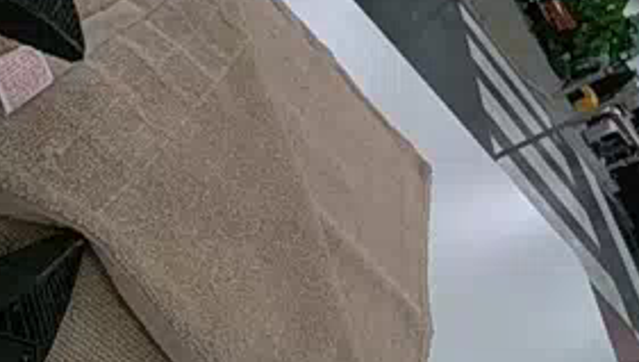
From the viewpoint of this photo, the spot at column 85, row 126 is 22.8 cm away.
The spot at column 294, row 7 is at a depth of 46.5 cm.
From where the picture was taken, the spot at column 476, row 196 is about 61.1 cm away.
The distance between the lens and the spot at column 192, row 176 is 26.9 cm.
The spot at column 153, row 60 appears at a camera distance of 28.1 cm.
